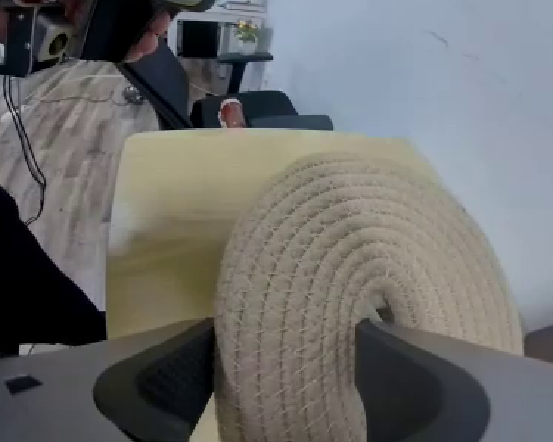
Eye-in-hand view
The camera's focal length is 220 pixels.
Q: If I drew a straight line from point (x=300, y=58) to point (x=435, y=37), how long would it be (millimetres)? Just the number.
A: 710
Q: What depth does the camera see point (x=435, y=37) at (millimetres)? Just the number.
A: 345
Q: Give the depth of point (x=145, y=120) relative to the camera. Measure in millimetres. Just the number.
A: 1349
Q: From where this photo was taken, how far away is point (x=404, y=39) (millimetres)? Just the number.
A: 419
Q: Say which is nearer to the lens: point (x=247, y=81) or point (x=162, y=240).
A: point (x=162, y=240)
